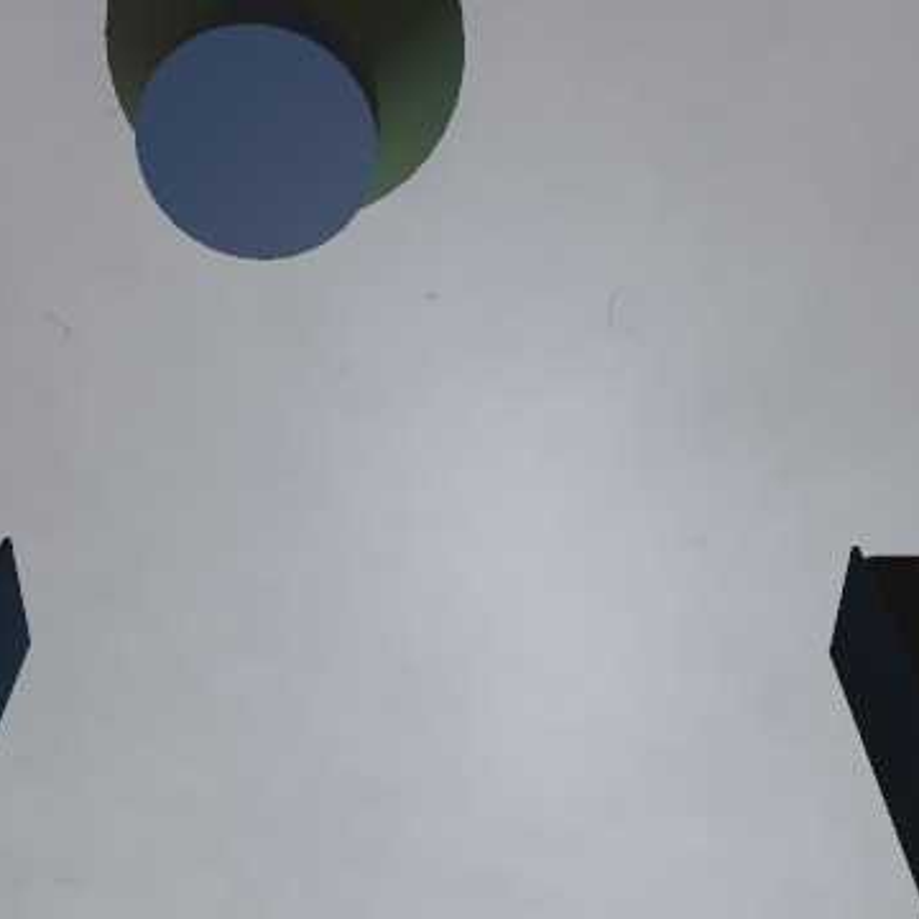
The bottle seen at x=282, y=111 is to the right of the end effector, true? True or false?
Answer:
false
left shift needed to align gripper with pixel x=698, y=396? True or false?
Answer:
false
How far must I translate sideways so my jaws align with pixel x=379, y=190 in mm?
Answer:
8 millimetres left
